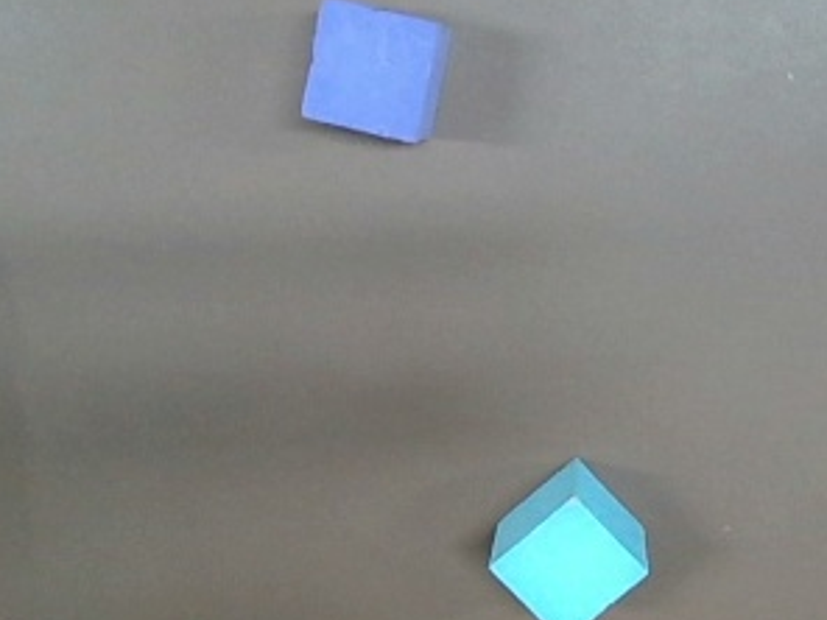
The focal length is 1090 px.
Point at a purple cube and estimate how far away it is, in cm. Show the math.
Position in the image: (378, 71)
Edges: (310, 58), (441, 86)
Apparent span = √((441 - 310)² + (86 - 58)²) = 134 px
True span ≈ 6.4 cm
Distance = focal length × true span / apparent span = 1090 × 6.4 / 134 = 52.1 cm
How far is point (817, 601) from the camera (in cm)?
62.8
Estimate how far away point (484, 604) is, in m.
0.631
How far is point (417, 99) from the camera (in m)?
0.525
